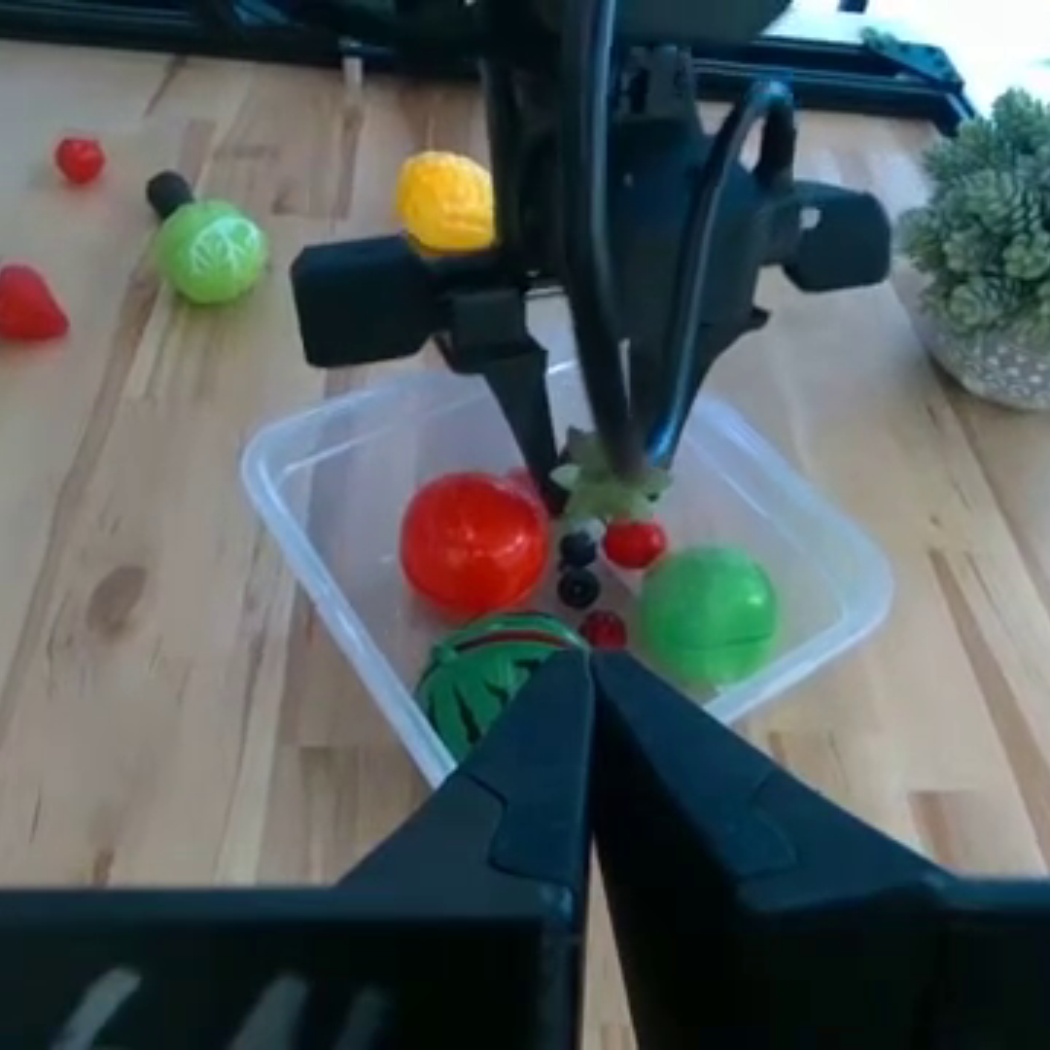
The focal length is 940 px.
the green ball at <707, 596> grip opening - 4.4cm.
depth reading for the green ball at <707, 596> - 30.4cm.
